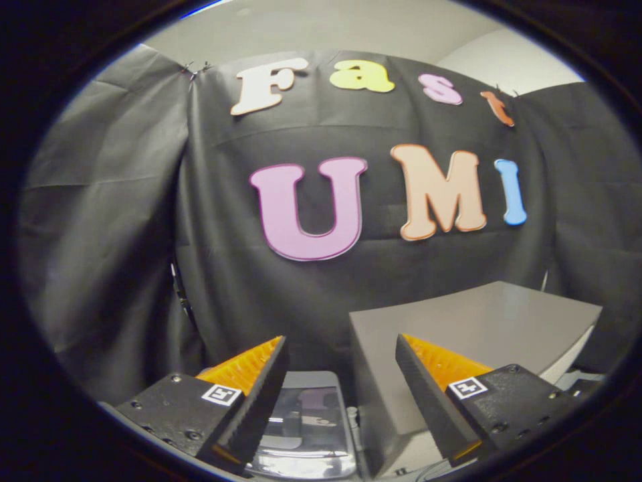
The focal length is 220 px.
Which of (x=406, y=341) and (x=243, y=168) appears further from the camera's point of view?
(x=243, y=168)

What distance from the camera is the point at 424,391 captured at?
0.232ft

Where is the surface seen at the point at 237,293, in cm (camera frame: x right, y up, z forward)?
(-23.4, -16.2, 55.7)

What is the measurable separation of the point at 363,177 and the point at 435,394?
1.779 feet

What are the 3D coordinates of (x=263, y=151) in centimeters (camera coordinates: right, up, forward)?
(-15.6, 27.0, 52.3)

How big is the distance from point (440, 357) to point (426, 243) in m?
0.512

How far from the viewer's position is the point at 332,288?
0.561m

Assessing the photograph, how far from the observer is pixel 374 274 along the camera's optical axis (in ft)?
1.834

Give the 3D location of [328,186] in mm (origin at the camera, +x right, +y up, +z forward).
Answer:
(16, 157, 536)

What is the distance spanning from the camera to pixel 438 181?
1.729 feet

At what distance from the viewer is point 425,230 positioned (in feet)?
1.764

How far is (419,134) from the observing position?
20.88 inches

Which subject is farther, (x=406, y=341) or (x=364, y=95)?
(x=364, y=95)

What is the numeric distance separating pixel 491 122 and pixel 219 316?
49.27 inches

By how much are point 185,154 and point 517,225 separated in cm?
113.6

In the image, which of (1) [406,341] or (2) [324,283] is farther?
(2) [324,283]

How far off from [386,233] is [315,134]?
0.357 meters

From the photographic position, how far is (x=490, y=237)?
1.836 feet

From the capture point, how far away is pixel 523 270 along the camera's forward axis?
1.864ft

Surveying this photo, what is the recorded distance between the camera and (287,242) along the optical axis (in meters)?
0.553

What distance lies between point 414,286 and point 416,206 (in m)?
0.252
